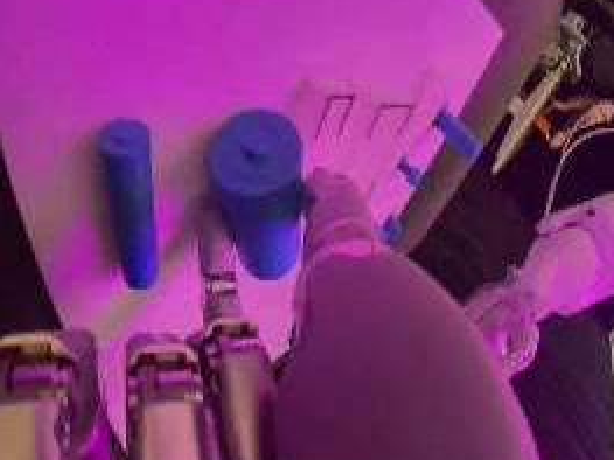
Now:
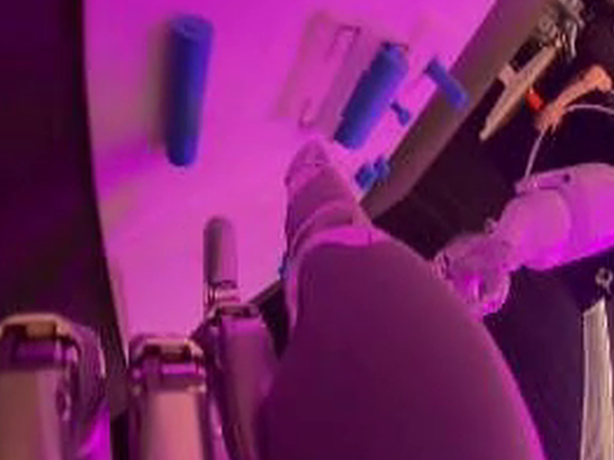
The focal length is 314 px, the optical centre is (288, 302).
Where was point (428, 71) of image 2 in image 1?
[435, 123]
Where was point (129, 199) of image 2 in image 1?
[96, 319]
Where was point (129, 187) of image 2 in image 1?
[93, 308]
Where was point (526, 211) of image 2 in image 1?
[550, 253]
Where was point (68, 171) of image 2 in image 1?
[21, 300]
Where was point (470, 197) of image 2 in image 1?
[486, 235]
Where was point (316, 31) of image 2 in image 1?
[299, 103]
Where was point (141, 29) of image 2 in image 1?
[69, 142]
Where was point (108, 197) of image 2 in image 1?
[70, 321]
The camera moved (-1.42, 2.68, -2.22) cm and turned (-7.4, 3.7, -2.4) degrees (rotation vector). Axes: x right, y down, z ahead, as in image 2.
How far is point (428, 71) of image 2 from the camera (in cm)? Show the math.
In image 1: (435, 123)
Lens distortion: too large to triangulate
Depth ~ 24.4 cm
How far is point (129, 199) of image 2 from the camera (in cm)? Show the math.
In image 1: (96, 319)
Lens distortion: too large to triangulate
Depth ~ 13.8 cm
